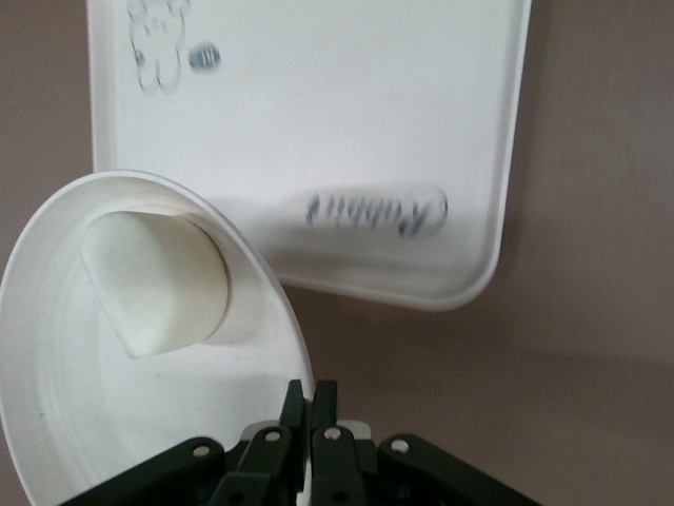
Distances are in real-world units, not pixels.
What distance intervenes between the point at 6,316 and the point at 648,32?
0.328 meters

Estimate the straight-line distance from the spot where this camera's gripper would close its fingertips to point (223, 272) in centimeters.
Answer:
6.6

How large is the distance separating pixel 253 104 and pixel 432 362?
18.8 centimetres

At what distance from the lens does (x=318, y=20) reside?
0.751ft

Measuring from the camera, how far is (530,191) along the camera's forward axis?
0.198 meters

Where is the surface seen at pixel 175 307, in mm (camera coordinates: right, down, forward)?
(-62, 20, 154)

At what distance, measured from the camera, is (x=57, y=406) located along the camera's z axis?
0.220m

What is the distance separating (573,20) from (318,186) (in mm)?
147

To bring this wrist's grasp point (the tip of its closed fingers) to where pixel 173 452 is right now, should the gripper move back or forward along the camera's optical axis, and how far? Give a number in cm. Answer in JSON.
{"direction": "back", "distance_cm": 5.5}

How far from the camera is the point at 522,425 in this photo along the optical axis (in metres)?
0.212

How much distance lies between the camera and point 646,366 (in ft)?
0.610

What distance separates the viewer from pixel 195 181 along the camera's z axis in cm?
27.8

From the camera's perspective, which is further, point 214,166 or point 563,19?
point 214,166

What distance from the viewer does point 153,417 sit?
0.206m

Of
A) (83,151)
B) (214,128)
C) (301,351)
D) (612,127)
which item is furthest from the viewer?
(83,151)

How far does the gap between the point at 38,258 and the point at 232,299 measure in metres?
0.106

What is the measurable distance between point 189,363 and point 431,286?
0.422ft

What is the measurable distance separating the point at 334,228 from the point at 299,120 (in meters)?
0.067

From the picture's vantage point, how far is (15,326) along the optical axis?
0.209 metres

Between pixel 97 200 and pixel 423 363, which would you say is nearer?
pixel 97 200

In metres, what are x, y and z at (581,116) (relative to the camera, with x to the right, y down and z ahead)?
(0.111, -0.063, 0.185)

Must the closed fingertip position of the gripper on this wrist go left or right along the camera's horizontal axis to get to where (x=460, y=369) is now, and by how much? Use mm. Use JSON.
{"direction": "right", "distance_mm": 77}

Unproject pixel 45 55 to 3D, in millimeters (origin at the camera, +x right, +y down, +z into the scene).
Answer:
(-248, -168, 341)

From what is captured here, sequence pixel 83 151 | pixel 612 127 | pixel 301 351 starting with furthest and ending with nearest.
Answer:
pixel 83 151 → pixel 612 127 → pixel 301 351

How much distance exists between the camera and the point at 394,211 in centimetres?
22.3

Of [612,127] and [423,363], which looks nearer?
[612,127]

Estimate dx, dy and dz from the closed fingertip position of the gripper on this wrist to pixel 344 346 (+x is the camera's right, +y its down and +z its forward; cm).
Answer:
(1.4, -0.3, 8.8)
